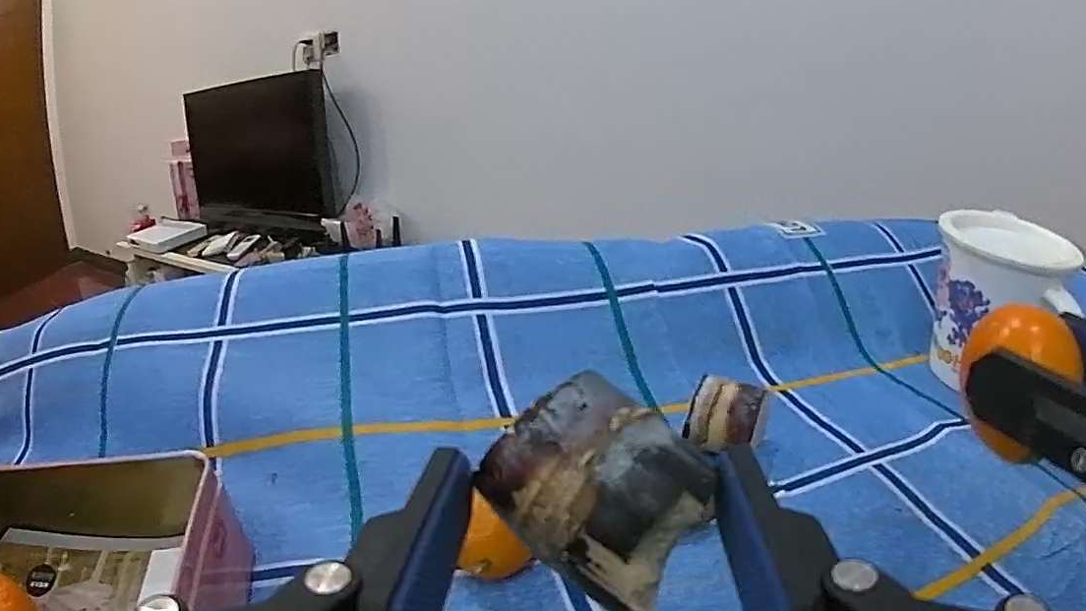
Q: Along the image's horizontal, which way should someone push the orange fruit at (1038, 335) to move it toward the dark mottled cylinder at (589, 477), left or right?
A: left
Q: Cropping away the half of the image with the orange fruit at (1038, 335), which half would be kept, right or left?
A: left
